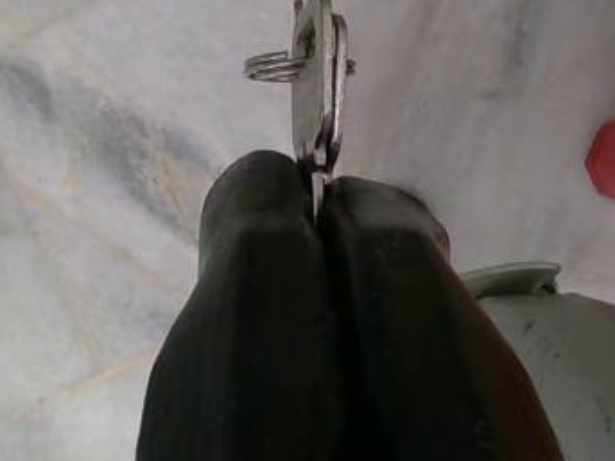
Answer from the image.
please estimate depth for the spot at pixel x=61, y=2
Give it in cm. Approximately 64.2 centimeters.
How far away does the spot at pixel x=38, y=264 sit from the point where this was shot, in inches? I'd estimate 26.6 inches.
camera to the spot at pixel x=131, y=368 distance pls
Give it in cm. Roughly 68.3 centimeters.
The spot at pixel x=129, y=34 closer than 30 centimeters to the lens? Nope.
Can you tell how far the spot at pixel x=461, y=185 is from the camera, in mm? 643 millimeters, roughly.
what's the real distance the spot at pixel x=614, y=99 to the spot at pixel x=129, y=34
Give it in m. Around 0.430 meters, point to point.
